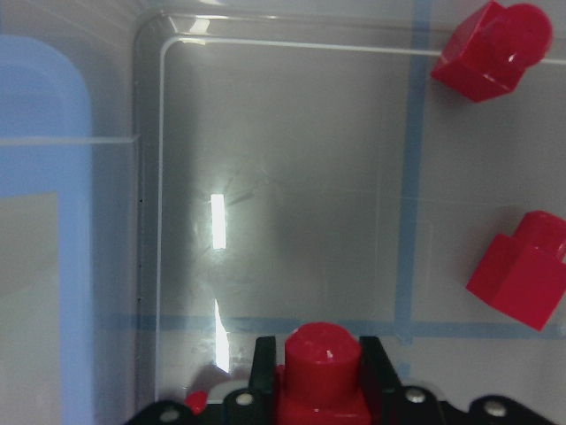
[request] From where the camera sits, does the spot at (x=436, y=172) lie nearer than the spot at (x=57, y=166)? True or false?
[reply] false
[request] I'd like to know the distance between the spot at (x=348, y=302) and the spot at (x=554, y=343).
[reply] roughly 5.1 inches
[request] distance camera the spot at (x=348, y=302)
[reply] roughly 9.7 inches
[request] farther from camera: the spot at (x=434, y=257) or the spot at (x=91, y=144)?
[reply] the spot at (x=434, y=257)
